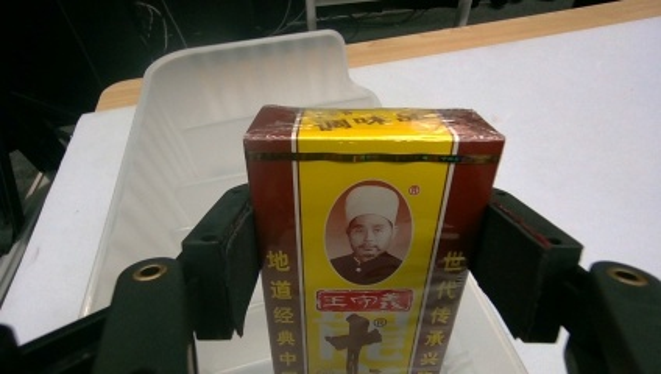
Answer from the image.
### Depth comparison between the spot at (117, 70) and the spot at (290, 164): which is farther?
spot at (117, 70)

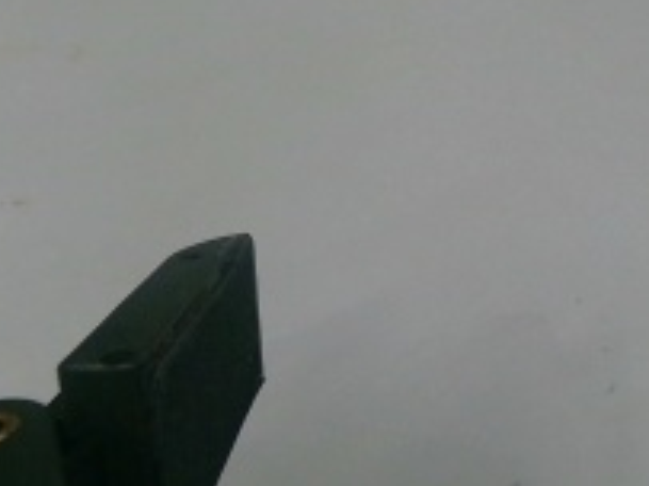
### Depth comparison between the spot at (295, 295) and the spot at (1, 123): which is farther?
spot at (1, 123)

